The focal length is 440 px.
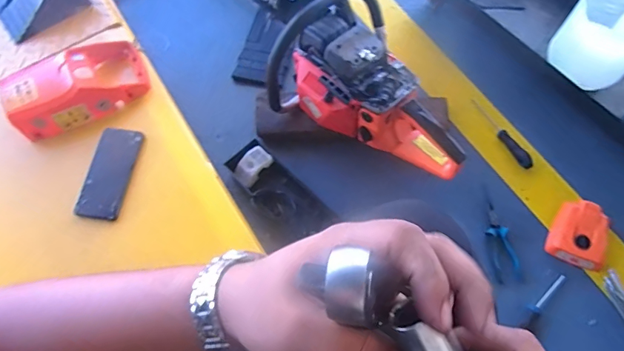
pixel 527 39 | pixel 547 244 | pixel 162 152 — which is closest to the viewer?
pixel 162 152

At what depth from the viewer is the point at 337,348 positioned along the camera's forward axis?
0.668 feet

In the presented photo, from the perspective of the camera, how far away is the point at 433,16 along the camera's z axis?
111.3 centimetres

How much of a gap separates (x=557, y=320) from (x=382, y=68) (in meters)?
0.581

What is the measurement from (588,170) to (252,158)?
30.28 inches

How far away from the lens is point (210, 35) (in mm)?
1125

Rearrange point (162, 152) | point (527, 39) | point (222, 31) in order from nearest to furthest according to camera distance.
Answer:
point (162, 152), point (527, 39), point (222, 31)

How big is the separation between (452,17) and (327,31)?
0.412m

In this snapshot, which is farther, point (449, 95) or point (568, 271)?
point (449, 95)

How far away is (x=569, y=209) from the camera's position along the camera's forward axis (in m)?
0.865

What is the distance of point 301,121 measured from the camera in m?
0.954

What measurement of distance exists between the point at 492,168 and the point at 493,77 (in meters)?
0.298

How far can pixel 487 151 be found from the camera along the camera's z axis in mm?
953

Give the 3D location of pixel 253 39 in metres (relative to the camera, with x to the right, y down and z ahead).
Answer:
(-0.146, -0.336, 1.089)

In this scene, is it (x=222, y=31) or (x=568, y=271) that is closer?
(x=568, y=271)

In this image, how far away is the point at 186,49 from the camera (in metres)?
1.120

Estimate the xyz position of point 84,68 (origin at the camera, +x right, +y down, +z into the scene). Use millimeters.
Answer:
(-420, -198, 814)

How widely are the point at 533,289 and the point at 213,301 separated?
74.7 centimetres

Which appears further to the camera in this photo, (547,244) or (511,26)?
(511,26)

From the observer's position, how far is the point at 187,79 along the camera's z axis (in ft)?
3.604

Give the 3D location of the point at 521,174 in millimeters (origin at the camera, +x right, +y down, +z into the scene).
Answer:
(441, -2, 927)

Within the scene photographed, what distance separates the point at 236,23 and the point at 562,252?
0.904 meters

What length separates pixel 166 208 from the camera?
2.381 ft
